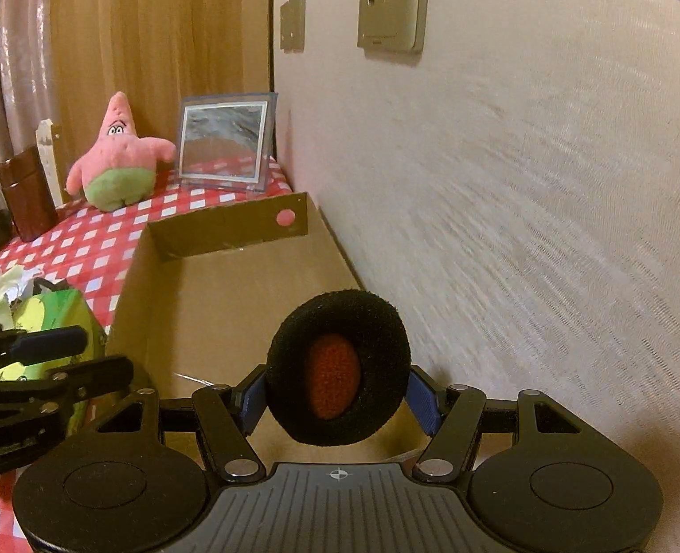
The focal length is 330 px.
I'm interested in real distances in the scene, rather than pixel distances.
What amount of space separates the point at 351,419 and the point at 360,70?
0.235 m

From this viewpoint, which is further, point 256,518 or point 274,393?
point 274,393

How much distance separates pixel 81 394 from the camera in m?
0.105

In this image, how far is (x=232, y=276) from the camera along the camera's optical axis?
378 millimetres

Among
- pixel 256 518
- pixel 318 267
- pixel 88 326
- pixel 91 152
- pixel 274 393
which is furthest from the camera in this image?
pixel 91 152

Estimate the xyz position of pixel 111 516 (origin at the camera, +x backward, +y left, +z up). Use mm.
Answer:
(-36, 41, -42)

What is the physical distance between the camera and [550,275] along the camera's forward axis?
101 millimetres

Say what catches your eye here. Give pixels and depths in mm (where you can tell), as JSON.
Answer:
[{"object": "wall", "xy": [517, 207], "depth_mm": 113}, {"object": "brown jar", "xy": [27, 203]}]

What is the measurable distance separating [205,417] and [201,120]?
59.8 cm

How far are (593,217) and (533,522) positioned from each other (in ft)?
0.283

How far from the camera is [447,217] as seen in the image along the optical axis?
160 mm

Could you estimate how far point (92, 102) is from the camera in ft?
1.621

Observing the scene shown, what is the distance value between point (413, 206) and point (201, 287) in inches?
10.69

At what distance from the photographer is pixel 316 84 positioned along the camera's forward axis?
33.6cm

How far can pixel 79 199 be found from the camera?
58.1 cm

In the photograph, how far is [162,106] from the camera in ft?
1.882

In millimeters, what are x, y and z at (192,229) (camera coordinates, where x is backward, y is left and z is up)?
(-387, 186, 61)

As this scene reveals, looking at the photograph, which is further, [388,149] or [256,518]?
[388,149]
